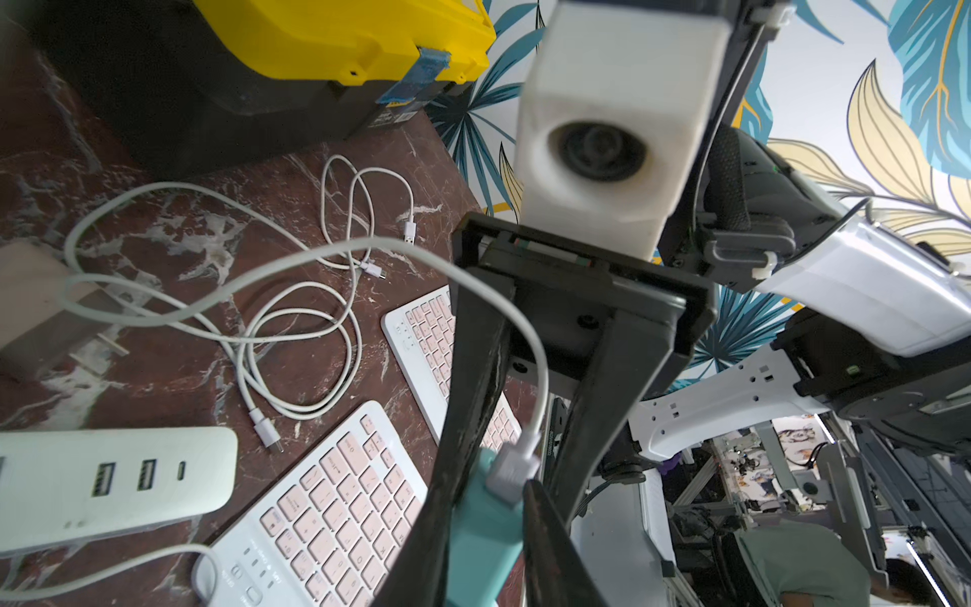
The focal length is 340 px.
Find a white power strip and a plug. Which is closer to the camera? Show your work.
White power strip: at (86, 483), depth ≈ 14.6 cm
Plug: at (264, 428), depth ≈ 22.5 cm
Compare the depths: 14.6 < 22.5
Answer: white power strip
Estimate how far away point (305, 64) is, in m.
0.172
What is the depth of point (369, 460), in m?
0.280
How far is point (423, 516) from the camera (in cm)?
7.8
